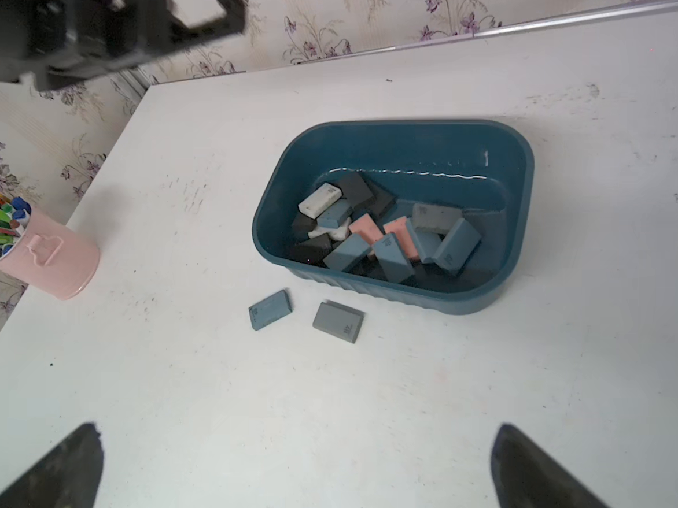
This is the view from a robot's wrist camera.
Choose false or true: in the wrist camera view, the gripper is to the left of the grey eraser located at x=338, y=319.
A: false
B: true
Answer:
B: true
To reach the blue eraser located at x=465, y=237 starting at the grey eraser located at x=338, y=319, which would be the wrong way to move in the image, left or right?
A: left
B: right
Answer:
A: left
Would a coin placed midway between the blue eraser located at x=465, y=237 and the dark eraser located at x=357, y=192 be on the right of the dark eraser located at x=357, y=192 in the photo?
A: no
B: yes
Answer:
B: yes
